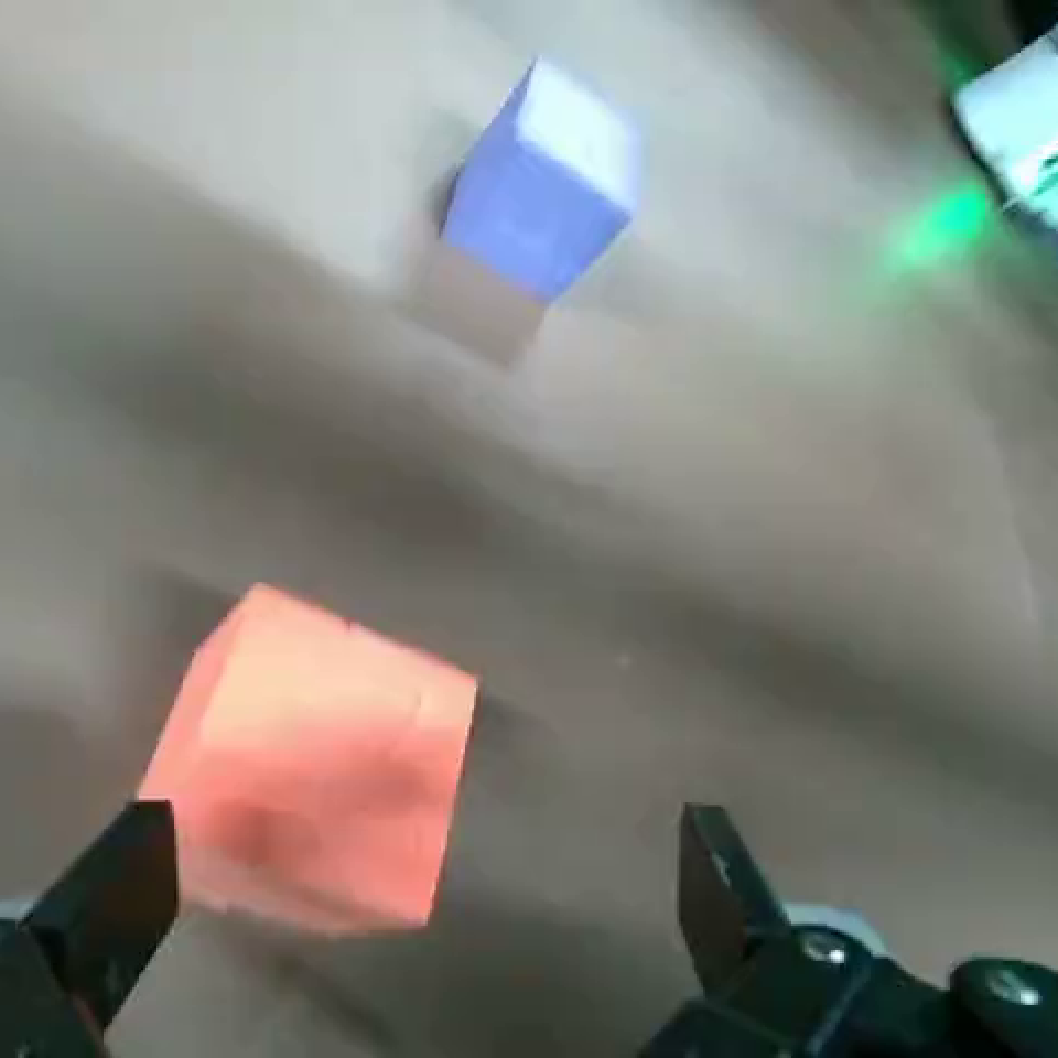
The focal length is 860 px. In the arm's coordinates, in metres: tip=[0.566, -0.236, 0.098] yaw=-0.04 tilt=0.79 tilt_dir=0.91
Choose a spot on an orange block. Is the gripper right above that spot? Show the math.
Orange block: at (320, 748)
Spot straight below the gripper: (350, 846)
Gap right in the picture ≈ -0.009 m
Gap up in the picture ≈ 0.021 m
Picture right, in the arm's axes = (cos(yaw), sin(yaw)) = (cos(-0.04), sin(-0.04)) = (0.999, -0.040)
Picture up, in the arm's axes = (-sin(yaw), cos(yaw)) = (0.040, 0.999)
Move = gap right * picture right + gap up * picture up = -0.009 * (0.999, -0.040) + 0.021 * (0.040, 0.999) = (-0.008, 0.021) m
Goal = tip + move = (0.566, -0.236) + (-0.008, 0.021) = (0.558, -0.215) m
Distance to move = sqrt((-0.008)^2 + 0.021^2) = 0.022 m
Lined up (within 0.02 m)? 0.022 >= 0.02, so no
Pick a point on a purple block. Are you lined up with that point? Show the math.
Purple block: at (543, 181)
Spot straight below the gripper: (350, 846)
Gap right in the picture ≈ 0.061 m
Gap up in the picture ≈ 0.253 m
Picture right, in the arm's axes = (cos(yaw), sin(yaw)) = (cos(-0.04), sin(-0.04)) = (0.999, -0.040)
Picture up, in the arm's axes = (-sin(yaw), cos(yaw)) = (0.040, 0.999)
Move = gap right * picture right + gap up * picture up = 0.061 * (0.999, -0.040) + 0.253 * (0.040, 0.999) = (0.071, 0.250) m
Goal = tip + move = (0.566, -0.236) + (0.071, 0.250) = (0.637, 0.014) m
Distance to move = sqrt(0.071^2 + 0.250^2) = 0.260 m
Lined up (within 0.02 m)? 0.260 >= 0.02, so no
